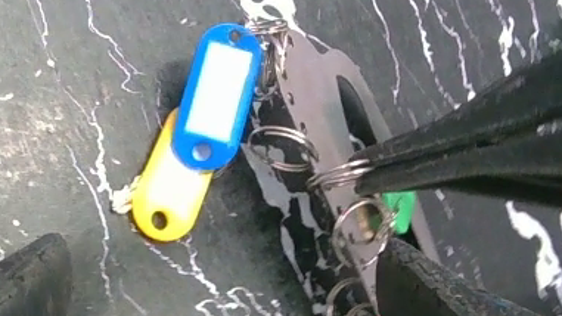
Measured end to end, the blue tag at (227, 59) is approximately 4.8 centimetres.
From where the picture was taken, the yellow key at (171, 185) is about 20.1 centimetres away.
The span of the blue tag at (227, 59) from edge to edge is 2.0 centimetres.
The camera is separated from the blue tag at (227, 59) by 20.1 centimetres.
